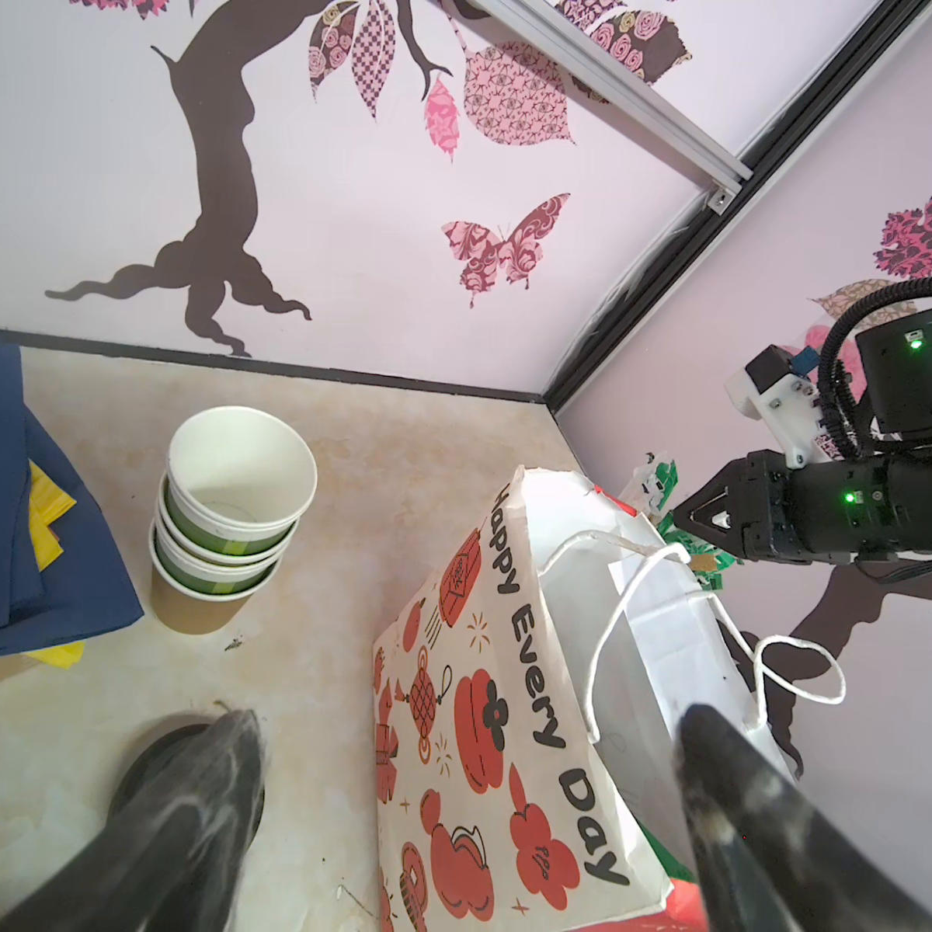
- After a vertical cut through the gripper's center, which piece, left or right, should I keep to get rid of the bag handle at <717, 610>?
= left
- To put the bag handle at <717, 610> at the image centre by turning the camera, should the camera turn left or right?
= right
